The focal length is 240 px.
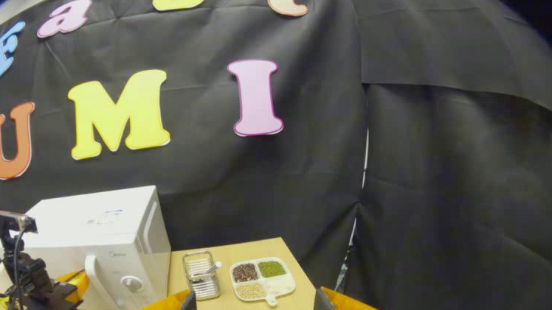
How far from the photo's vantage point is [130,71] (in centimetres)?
64.8

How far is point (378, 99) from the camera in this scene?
2.841ft

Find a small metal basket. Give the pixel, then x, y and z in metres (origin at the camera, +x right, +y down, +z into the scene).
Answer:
[201, 275], at (-0.174, 0.319, 0.464)

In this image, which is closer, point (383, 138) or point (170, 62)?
point (170, 62)

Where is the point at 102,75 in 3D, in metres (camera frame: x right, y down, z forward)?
(-0.559, -0.353, 0.599)

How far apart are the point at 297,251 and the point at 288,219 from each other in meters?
0.196

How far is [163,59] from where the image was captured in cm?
68.4

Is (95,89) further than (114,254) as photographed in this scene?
Yes

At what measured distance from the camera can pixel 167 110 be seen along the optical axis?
2.336 feet

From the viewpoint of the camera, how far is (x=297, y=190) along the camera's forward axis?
0.901 metres

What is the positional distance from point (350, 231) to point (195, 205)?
29.10 inches

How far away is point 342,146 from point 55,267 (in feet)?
3.354

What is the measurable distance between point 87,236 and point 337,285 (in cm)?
126.6

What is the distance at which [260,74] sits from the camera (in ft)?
2.578

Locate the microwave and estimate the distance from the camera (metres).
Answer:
[108,241], 0.315 metres

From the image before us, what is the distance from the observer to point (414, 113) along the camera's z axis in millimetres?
722

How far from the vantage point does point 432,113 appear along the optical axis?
25.67 inches

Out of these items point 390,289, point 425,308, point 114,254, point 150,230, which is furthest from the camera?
point 390,289

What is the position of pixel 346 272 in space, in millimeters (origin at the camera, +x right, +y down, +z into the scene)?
(399, 682, 1063)
